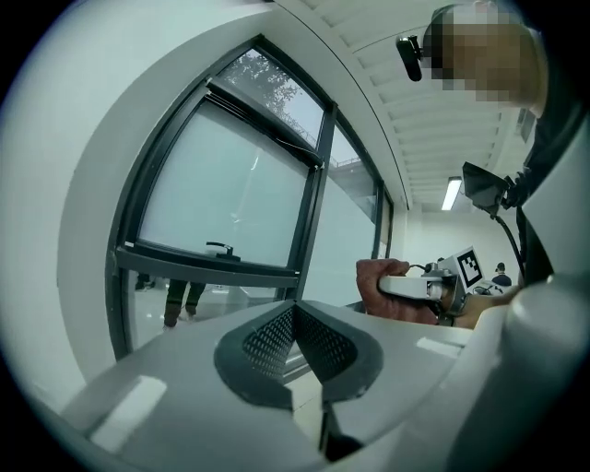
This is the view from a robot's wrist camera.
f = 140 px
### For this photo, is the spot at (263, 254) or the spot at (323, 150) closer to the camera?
the spot at (263, 254)

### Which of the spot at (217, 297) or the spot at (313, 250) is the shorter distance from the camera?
the spot at (217, 297)

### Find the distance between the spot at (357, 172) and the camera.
roughly 1.546 m

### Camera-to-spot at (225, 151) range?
roughly 0.594 m

